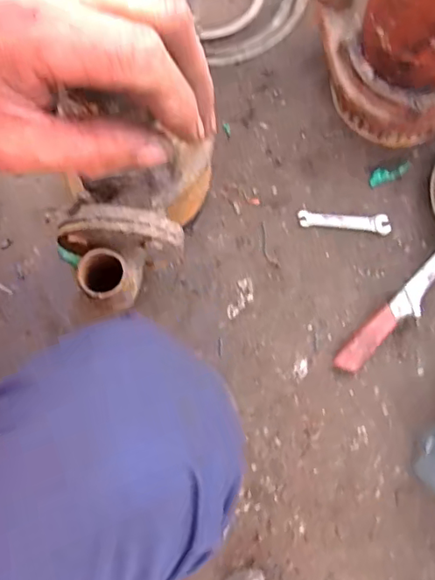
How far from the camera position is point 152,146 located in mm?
208

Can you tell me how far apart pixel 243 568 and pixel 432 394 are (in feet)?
0.987

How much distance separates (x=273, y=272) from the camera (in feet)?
2.339

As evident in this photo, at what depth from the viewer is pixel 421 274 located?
68.0 centimetres

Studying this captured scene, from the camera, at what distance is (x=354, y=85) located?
671 millimetres

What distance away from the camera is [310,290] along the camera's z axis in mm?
708

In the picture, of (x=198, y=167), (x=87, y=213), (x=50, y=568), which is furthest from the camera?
(x=198, y=167)

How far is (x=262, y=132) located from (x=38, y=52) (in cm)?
61.0

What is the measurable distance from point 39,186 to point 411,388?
21.61 inches

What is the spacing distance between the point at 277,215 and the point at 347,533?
15.58 inches

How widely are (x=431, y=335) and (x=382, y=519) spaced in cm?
22.9

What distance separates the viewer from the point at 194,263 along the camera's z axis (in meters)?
0.705

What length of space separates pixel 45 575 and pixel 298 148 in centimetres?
63.1

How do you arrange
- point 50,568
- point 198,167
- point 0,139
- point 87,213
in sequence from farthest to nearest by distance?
point 198,167, point 87,213, point 50,568, point 0,139

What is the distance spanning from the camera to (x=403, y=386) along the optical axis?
68.5 cm

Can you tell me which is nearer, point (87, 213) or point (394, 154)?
point (87, 213)

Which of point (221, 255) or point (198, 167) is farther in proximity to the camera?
point (221, 255)

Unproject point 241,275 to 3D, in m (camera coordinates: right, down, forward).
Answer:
(0.031, -0.021, 0.708)

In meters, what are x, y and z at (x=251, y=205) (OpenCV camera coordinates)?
(0.046, -0.116, 0.729)

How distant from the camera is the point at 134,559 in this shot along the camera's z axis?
0.248 m

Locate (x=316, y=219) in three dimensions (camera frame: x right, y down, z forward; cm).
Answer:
(13.2, -9.6, 72.5)

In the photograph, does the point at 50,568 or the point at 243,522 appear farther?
the point at 243,522

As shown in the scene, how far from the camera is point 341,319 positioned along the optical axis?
2.293ft
